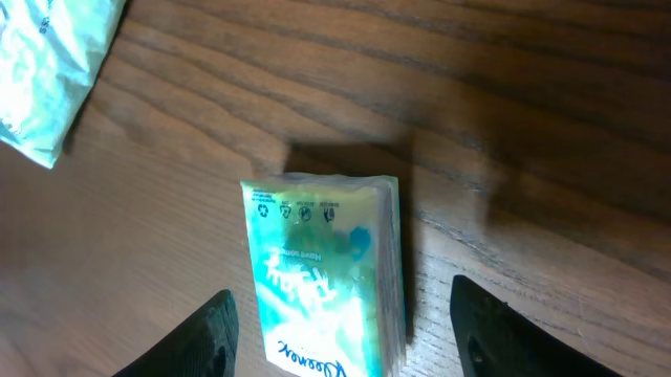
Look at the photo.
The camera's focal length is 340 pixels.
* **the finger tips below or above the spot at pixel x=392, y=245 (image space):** below
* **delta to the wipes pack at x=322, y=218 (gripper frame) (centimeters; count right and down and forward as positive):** -0.3, -2.0, 1.7
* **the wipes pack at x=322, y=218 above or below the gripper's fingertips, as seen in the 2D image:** above
